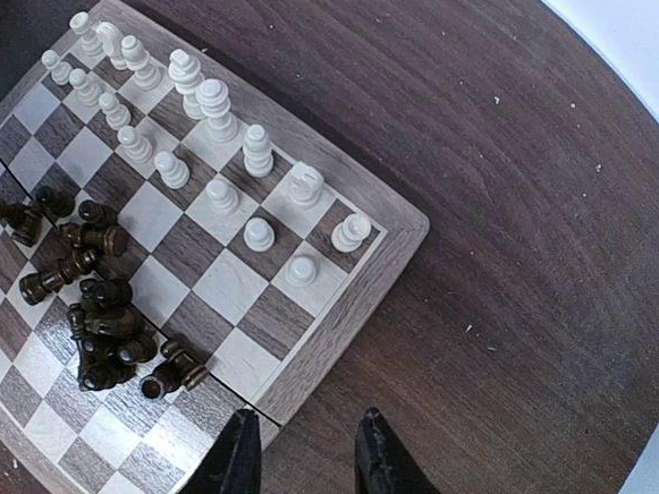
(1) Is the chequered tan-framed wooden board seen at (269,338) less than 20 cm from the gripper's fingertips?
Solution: yes
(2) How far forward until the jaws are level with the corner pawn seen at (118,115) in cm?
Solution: around 14.9 cm
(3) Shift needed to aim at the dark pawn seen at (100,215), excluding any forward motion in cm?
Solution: 10.9 cm to the left, 1.5 cm up
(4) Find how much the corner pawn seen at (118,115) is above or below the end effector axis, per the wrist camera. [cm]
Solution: 6.2 cm up
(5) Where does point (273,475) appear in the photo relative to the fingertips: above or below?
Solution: below
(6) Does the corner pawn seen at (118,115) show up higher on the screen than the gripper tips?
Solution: yes
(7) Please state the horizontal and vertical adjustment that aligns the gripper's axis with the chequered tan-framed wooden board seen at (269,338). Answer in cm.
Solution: 1.9 cm to the left, 4.8 cm down
